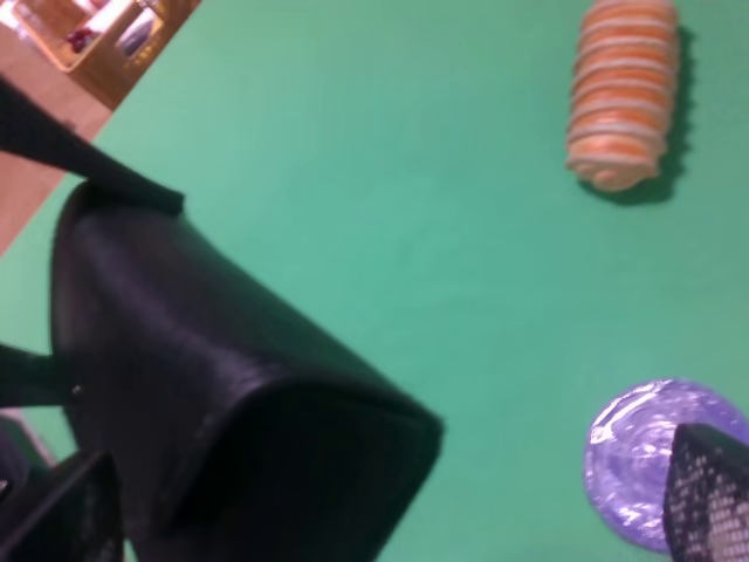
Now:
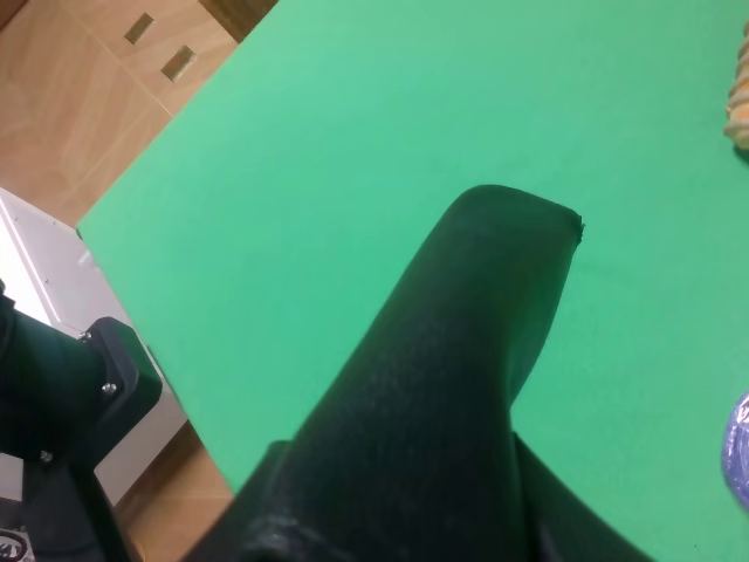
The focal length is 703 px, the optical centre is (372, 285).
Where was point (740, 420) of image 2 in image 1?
[594, 441]
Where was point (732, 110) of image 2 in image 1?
[570, 146]
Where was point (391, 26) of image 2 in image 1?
[258, 90]
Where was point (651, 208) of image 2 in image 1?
[513, 243]
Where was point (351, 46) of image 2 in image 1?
[222, 111]
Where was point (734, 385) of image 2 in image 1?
[604, 402]
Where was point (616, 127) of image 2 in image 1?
[474, 169]
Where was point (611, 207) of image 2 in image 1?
[478, 246]
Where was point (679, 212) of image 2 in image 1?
[538, 244]
